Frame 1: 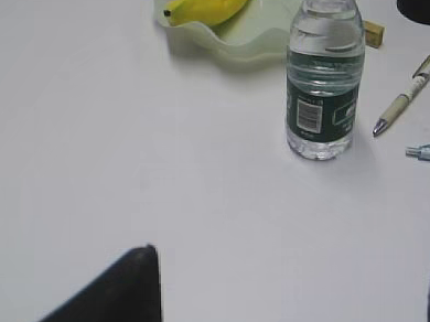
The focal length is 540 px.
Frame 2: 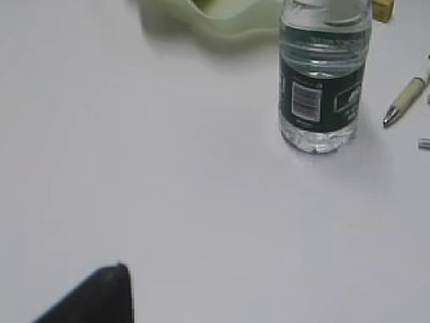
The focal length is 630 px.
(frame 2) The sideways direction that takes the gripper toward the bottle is right.
